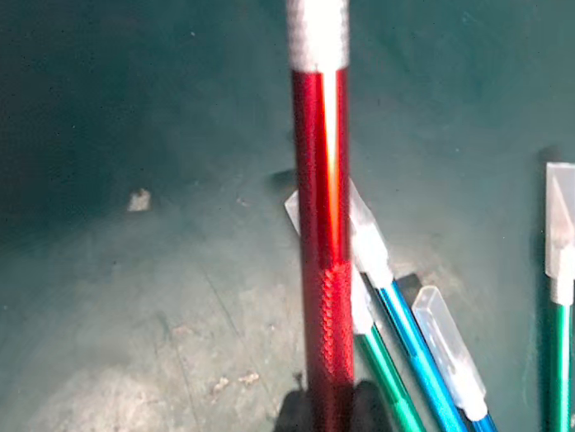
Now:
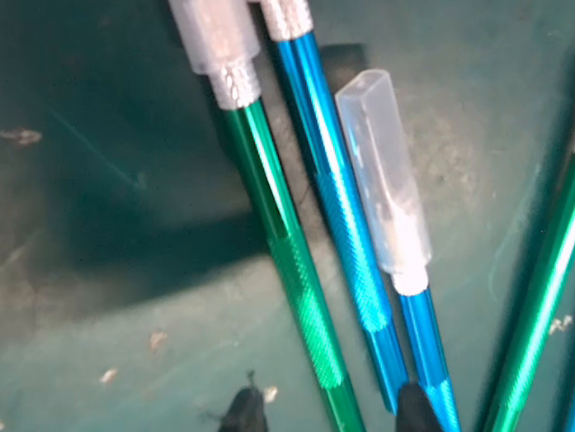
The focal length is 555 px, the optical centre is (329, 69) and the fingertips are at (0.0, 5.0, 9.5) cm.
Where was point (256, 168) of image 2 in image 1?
[375, 365]
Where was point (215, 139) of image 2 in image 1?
[355, 352]
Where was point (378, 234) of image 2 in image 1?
[451, 385]
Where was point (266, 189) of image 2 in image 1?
[382, 376]
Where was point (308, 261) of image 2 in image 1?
[414, 413]
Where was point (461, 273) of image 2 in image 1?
[504, 396]
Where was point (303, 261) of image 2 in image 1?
[411, 416]
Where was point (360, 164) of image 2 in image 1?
[433, 345]
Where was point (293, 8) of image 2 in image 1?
[383, 272]
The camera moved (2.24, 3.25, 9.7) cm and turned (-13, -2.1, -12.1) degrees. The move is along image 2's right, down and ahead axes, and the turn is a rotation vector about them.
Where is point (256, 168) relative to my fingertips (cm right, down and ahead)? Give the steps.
In image 1: (375, 365)
Lens distortion: small, but non-square pixels can throw off triangulation
Estimated depth ≈ 10.5 cm
Right of the camera ≈ -1.4 cm
Down from the camera ≈ 1.7 cm
Offset = (right, down, depth) - fingertips = (-1.4, 1.7, 10.5) - (0.0, 5.0, 9.5) = (-1.4, -3.3, 1.0) cm
Would the fingertips close on that exact spot? no
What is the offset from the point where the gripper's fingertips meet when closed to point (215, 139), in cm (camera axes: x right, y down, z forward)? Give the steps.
In image 1: (355, 352)
Lens distortion: small
Without the rotation = (355, 352) rotated by (13, 2.1, 12.1) degrees = (330, 210)
Parallax in x = 330 - 215 = 115 px
Pixels from centre = 330 - 329 = 1 px
Depth = (focal length · move right - pixels from centre · move ahead) / parallax = (555 · 2.24 - 1 · 9.7) / 115 = (1243.2 - 9.7) / 115 = 1233.5 / 115 = 10.7 cm
Right of the camera = (x - centre x) · depth / focal length = (215 - 329) · 10.7 / 555 = -2.2 cm
Down from the camera = (y - centre y) · depth / focal length = (139 - 69) · 10.7 / 555 = 1.3 cm
Offset = (right, down, depth) - fingertips = (-2.2, 1.3, 10.7) - (0.0, 5.0, 9.5) = (-2.2, -3.7, 1.2) cm
Would the fingertips close on that exact spot? no
